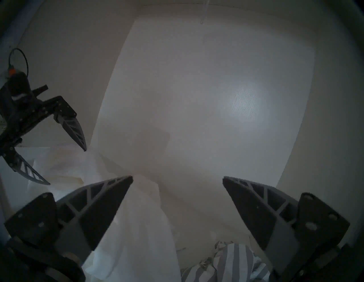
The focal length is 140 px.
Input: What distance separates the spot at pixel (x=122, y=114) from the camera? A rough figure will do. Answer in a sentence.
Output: In this image, the depth of the spot at pixel (x=122, y=114) is roughly 711mm.
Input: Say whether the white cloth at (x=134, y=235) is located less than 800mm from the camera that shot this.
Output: Yes.
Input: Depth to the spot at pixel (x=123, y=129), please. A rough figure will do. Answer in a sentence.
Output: The camera depth at the spot at pixel (x=123, y=129) is 704mm.
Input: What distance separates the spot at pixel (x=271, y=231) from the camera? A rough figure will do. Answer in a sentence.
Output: From where the picture was taken, the spot at pixel (x=271, y=231) is about 59mm away.
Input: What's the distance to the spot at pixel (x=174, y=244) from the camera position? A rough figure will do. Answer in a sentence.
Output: In this image, the depth of the spot at pixel (x=174, y=244) is roughly 341mm.
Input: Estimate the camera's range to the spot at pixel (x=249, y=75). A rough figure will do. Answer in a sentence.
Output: As far as I can tell, the spot at pixel (x=249, y=75) is 511mm from the camera.
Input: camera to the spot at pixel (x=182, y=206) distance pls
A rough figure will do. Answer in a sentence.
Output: In this image, the depth of the spot at pixel (x=182, y=206) is roughly 557mm.
